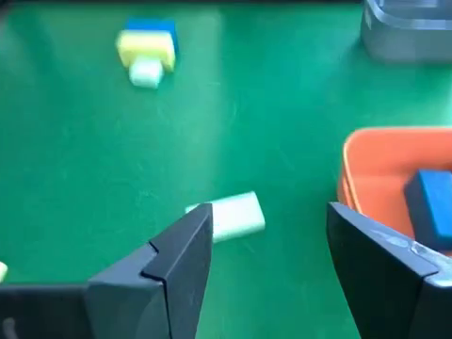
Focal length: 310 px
Distance of the yellow block located at (x=137, y=43) from the gripper fingertips? I need it in cm. Return JSON.
Answer: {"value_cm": 33.6}
Which way should you move, and how far in each direction, so you point directly at the dark blue block located at (x=137, y=24)? I need it in cm. Return JSON. Positive means right and up.
Answer: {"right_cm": -15.2, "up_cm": 9.1}
L/R offset to the orange tray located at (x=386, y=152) from the tips? I need it in cm. Return JSON. Use signs: + is right.
Answer: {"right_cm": 10.8}
Find the distance between the dark blue block located at (x=137, y=24) and the camera. I need it in cm. Return JSON.
Answer: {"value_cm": 39.0}
After going 8 cm forward, am I still short of the orange tray? Return JSON.
Answer: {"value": true}
